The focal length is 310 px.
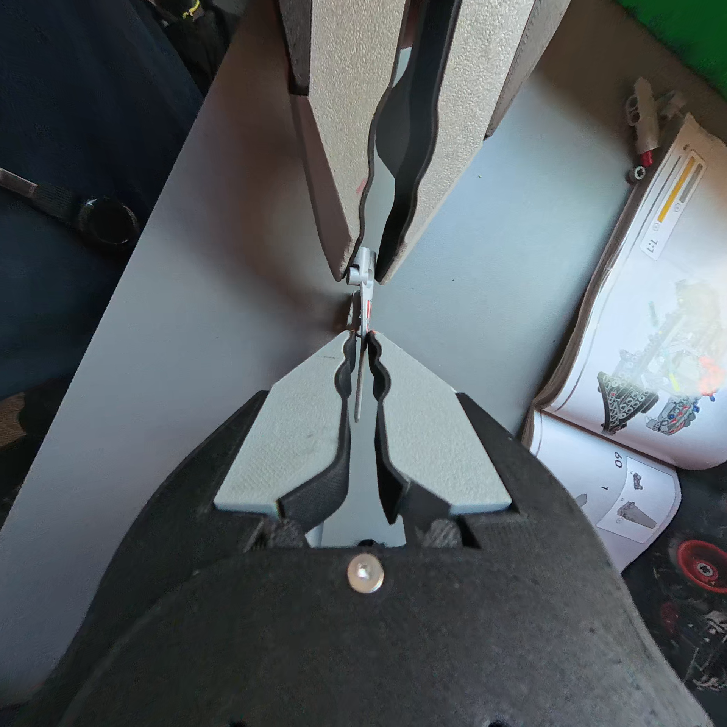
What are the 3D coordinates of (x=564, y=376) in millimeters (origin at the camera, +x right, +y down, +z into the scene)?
(121, 8, 183)

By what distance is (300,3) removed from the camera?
0.241 feet

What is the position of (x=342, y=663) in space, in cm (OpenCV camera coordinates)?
(-0.3, 4.0, 4.1)

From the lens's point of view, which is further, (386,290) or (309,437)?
(386,290)

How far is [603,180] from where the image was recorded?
0.18 meters

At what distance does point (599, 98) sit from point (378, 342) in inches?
8.03

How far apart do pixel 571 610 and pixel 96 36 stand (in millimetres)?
304

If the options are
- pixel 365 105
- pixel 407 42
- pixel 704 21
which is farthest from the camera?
pixel 704 21

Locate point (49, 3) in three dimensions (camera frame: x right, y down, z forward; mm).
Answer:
(-149, -171, 145)

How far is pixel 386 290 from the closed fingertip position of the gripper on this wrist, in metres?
0.04

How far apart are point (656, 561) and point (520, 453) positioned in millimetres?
237

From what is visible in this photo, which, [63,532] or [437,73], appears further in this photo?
[63,532]

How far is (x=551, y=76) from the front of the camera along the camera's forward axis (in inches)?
6.78

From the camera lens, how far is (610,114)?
180 mm

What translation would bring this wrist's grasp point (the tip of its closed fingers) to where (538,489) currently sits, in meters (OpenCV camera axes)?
(0.039, 0.042, -0.085)

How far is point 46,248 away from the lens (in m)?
0.17

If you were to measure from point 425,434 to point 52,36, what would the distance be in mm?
254

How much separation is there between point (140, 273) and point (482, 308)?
18.9 cm

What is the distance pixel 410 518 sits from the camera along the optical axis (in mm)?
72

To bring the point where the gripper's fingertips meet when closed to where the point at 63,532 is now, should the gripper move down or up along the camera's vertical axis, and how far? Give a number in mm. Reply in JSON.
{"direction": "down", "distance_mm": 106}

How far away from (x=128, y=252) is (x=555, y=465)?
31.6cm

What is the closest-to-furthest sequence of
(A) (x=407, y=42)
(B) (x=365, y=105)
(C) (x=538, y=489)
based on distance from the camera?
(C) (x=538, y=489)
(B) (x=365, y=105)
(A) (x=407, y=42)

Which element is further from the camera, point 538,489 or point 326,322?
point 326,322

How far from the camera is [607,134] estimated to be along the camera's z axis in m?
0.18

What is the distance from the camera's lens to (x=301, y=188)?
161mm

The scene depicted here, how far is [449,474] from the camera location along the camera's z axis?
0.232 ft

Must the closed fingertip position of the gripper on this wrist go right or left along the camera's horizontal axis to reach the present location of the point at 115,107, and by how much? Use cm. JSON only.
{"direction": "left", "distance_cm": 14.6}
